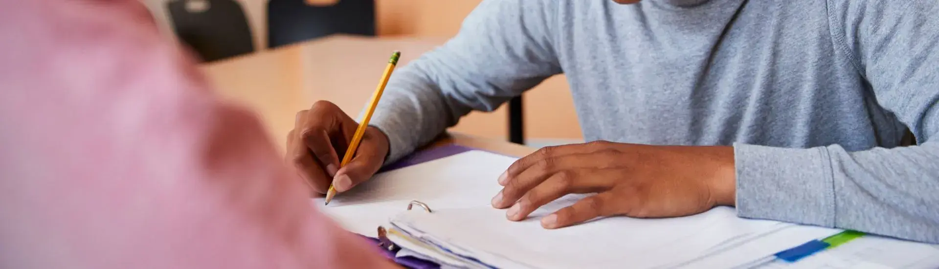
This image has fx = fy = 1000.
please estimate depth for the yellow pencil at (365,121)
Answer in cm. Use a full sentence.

The depth at the yellow pencil at (365,121) is 96.0 centimeters.

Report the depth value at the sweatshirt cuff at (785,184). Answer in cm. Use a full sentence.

The depth at the sweatshirt cuff at (785,184) is 78.1 centimeters.

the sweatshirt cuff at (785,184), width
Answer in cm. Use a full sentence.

A grasp on the sweatshirt cuff at (785,184) requires a jaw opening of about 8.0 centimeters.

